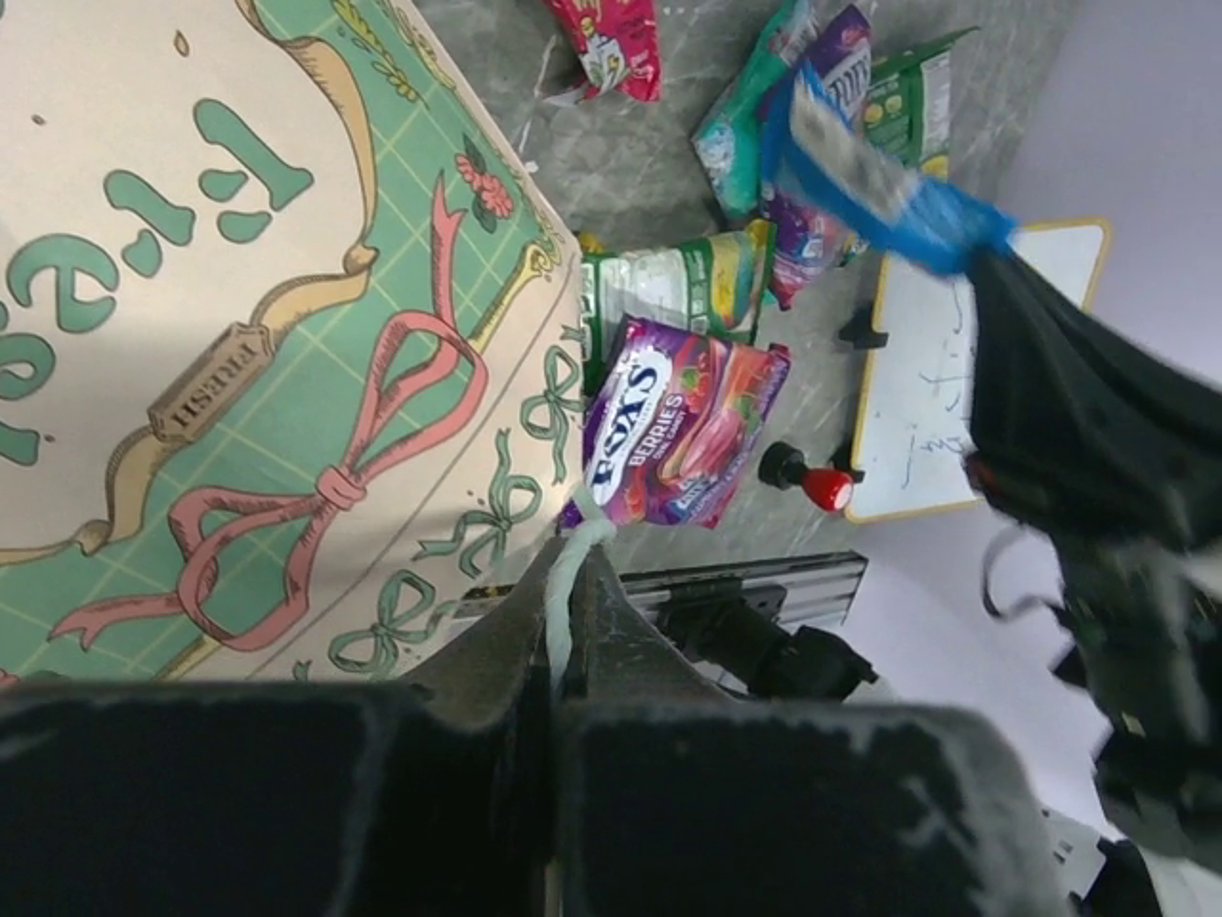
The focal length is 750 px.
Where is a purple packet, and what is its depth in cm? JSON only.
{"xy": [678, 421], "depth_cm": 43.9}
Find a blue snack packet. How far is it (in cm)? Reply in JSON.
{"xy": [898, 191], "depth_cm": 29.6}
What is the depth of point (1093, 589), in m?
0.293
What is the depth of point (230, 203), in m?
0.133
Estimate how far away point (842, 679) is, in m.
0.611
